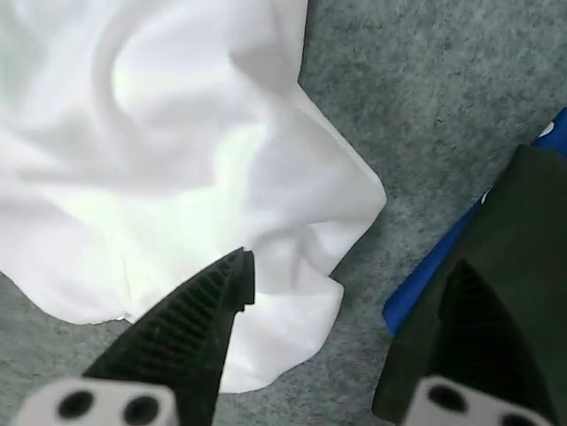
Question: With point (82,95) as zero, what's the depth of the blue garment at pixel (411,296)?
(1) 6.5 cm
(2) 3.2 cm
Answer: (2) 3.2 cm

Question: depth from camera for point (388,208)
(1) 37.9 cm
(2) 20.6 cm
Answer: (2) 20.6 cm

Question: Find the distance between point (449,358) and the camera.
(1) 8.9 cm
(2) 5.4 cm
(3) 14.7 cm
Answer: (1) 8.9 cm

